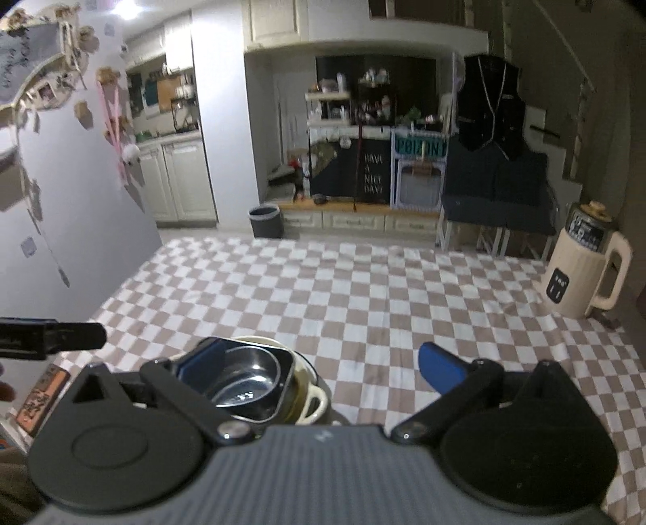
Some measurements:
**Taking 4 metres as the threshold, is the dark bin near column 265, row 220 beyond it from the camera? Write 1 for yes and 0 for no.**
0

**Can you tell me whether the surface at column 280, row 30 or the grey wall near column 81, row 202 is closer to the camera?**
Pretty sure it's the grey wall near column 81, row 202.

**How much farther into the scene does the cream electric jug near column 582, row 275 lie than the metal bowl near column 242, row 384?**
Around 0.06 metres, I think.

**Does the surface at column 246, row 98 fall at a range of less than 3.2 metres from the camera? Write 1 for yes and 0 for no.**
1

**How much more distant than the surface at column 518, row 313 is the surface at column 552, row 159?**
1.09 metres more distance.

**Please give distance of the surface at column 412, row 191 from the metal bowl near column 242, row 384.**
Roughly 2.01 metres.

**Straight-line distance, the dark bin near column 265, row 220 to the cream electric jug near column 582, row 275?**
About 2.03 metres.

**Tell me the distance from the camera to the surface at column 412, row 191.**
The surface at column 412, row 191 sits about 2.07 metres away.

